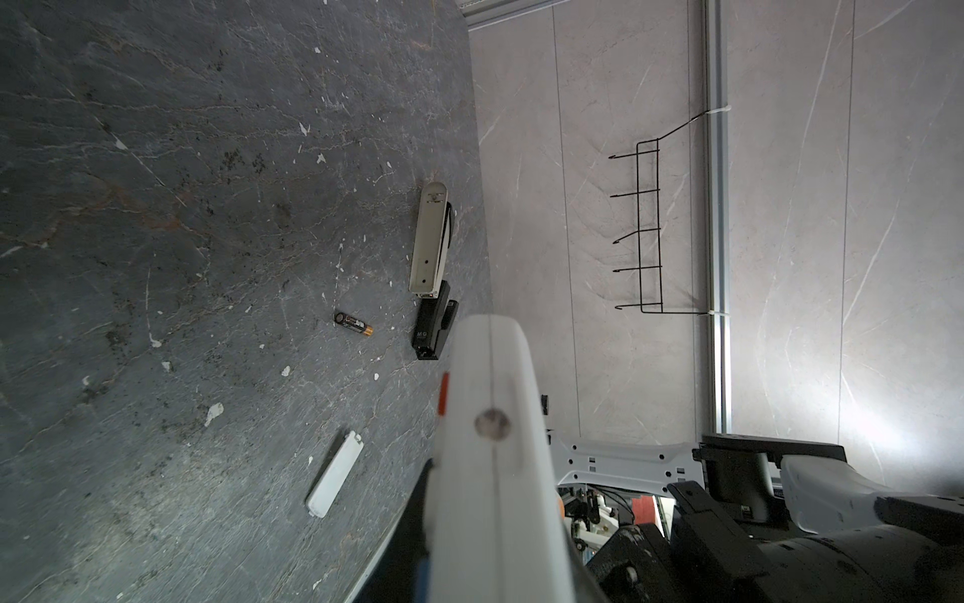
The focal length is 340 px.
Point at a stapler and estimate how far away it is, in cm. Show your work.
Pixel: (433, 229)
Edges: (428, 183), (436, 359)
Span in pixels = sqrt((436 - 428)^2 + (359 - 183)^2) = 176 px
Real span ≈ 22.6 cm
Distance = focal length * real span / span in pixels = 340 * 22.6 / 176 = 43.7 cm
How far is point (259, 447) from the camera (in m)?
0.228
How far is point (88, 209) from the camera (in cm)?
15.5
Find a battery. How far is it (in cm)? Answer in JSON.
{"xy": [343, 319], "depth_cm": 29.9}
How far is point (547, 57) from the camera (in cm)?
73.9
